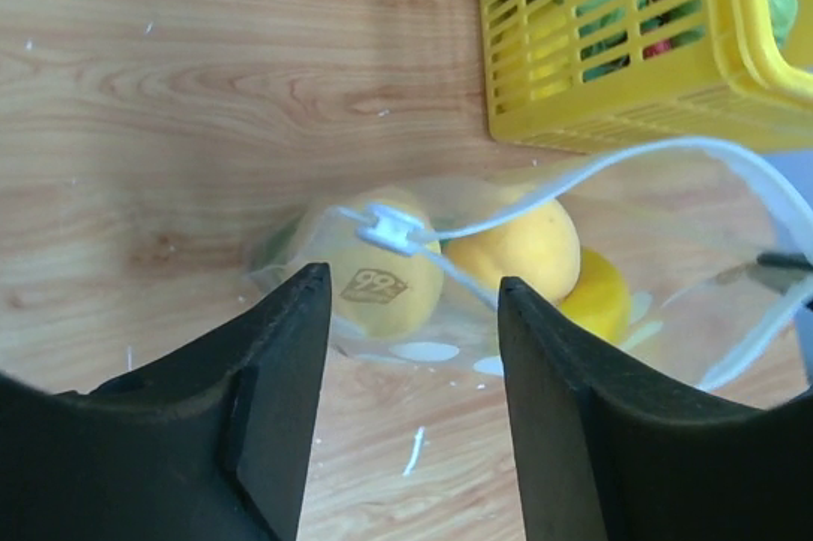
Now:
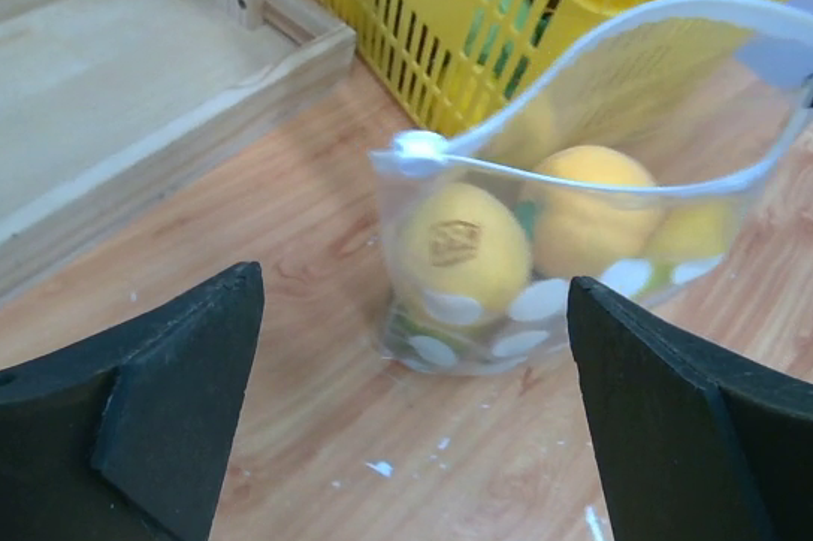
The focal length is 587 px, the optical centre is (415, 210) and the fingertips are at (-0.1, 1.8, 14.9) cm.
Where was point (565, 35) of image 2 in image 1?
[678, 72]
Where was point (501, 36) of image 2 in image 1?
[620, 24]
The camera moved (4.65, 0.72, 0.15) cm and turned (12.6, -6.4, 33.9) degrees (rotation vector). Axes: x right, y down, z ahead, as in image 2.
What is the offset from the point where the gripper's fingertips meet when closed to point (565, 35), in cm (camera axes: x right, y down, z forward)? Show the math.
In image 1: (678, 72)
Lens distortion: small
Corrected for the turn = (678, 72) rotated by (-12.6, 6.4, -33.9) degrees = (654, 53)
Disparity in x = 654 - 565 = 89 px
Pixels from centre = 654 - 415 = 239 px
Depth = (focal length × move right - pixels from centre × move ahead) / disparity = (587 × 4.65 - 239 × 0.15) / 89 = (2729.55 - 35.85) / 89 = 2693.7 / 89 = 30.3 cm
Right of the camera = (x - centre x) × depth / focal length = (565 - 415) × 30.3 / 587 = 7.7 cm
Down from the camera = (y - centre y) × depth / focal length = (35 - 210) × 30.3 / 587 = -9.0 cm
From the fingertips = (right, down, depth) - fingertips = (7.7, -9.0, 30.3) - (-0.1, 1.8, 14.9) = (7.8, -10.8, 15.4) cm
Between the fingers? no
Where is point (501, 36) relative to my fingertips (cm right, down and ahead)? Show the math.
In image 1: (620, 24)
Lens distortion: small
Corrected for the turn = (620, 24) rotated by (-12.6, 6.4, -33.9) degrees = (577, 51)
Disparity in x = 577 - 501 = 76 px
Pixels from centre = 577 - 415 = 162 px
Depth = (focal length × move right - pixels from centre × move ahead) / disparity = (587 × 4.65 - 162 × 0.15) / 76 = (2729.55 - 24.3) / 76 = 2705.25 / 76 = 35.6 cm
Right of the camera = (x - centre x) × depth / focal length = (501 - 415) × 35.6 / 587 = 5.2 cm
Down from the camera = (y - centre y) × depth / focal length = (36 - 210) × 35.6 / 587 = -10.6 cm
From the fingertips = (right, down, depth) - fingertips = (5.2, -10.6, 35.6) - (-0.1, 1.8, 14.9) = (5.3, -12.4, 20.7) cm
Between the fingers? no
